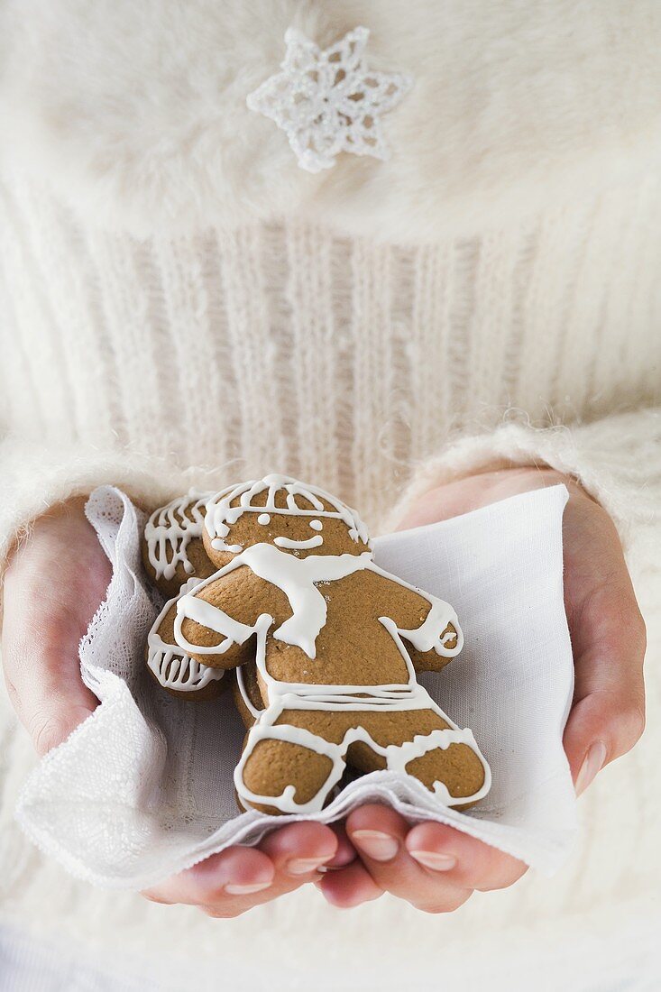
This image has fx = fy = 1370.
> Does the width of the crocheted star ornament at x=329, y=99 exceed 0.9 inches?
Yes
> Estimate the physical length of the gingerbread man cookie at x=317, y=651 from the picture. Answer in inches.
~4.5 inches
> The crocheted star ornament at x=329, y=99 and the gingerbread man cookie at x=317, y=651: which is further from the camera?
The crocheted star ornament
